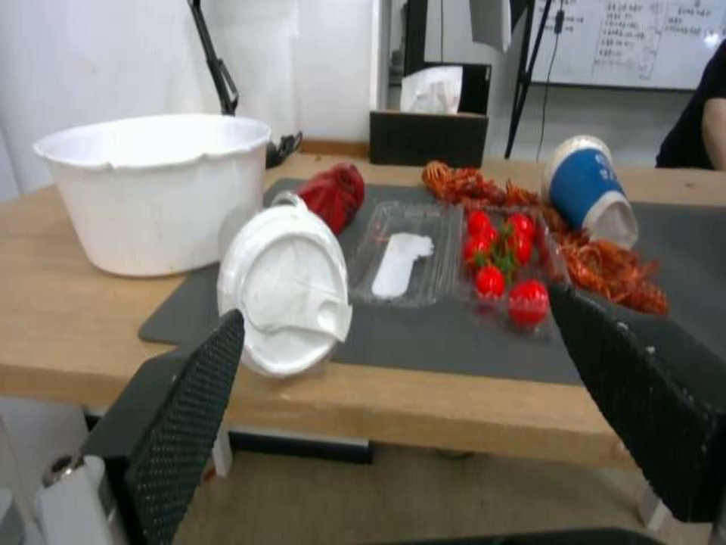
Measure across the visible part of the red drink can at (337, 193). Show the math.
True size ≈ 6.4 cm
Endpoints: (317, 173), (356, 211)
Size in pixels = √((356 - 317)² + (211 - 173)²) = 54 px
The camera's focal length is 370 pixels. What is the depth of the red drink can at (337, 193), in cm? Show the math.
Depth = focal length · true size / size in pixels = 370 · 6.4 / 54 = 43.9 cm
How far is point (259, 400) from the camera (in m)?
0.253
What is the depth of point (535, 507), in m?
1.077
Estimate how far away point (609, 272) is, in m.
0.357
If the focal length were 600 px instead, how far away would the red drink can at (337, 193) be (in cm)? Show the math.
Depth = focal length · true size / size in pixels = 600 · 6.4 / 54 = 71.1 cm
